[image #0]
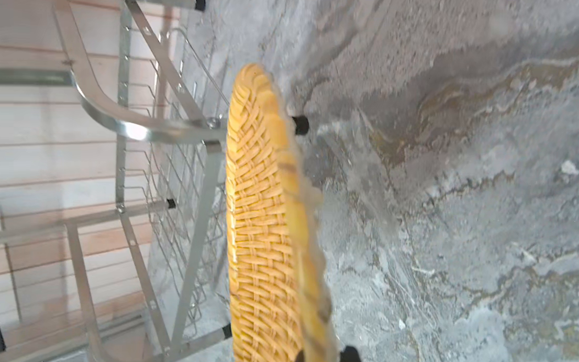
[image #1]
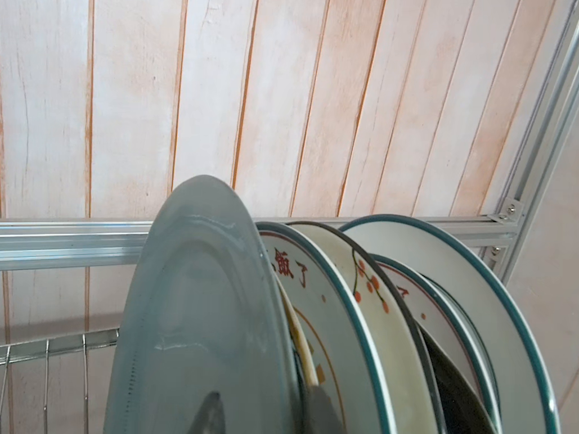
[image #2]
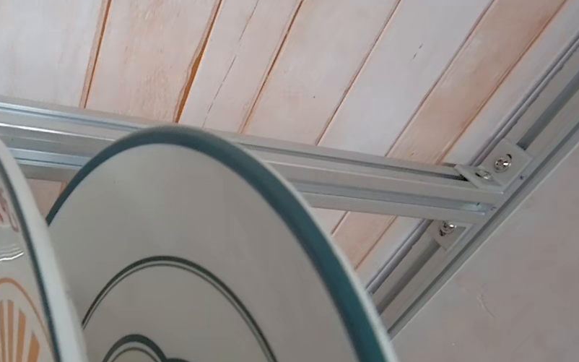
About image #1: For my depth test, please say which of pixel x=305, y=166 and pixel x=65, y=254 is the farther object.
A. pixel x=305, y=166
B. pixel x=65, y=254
A
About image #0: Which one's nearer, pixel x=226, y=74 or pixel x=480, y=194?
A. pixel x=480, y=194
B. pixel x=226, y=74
A
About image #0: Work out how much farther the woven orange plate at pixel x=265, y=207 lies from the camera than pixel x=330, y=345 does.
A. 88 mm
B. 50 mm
A
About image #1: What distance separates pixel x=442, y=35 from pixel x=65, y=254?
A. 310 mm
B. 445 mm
B
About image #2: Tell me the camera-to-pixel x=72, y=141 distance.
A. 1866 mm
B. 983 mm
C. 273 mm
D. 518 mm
C
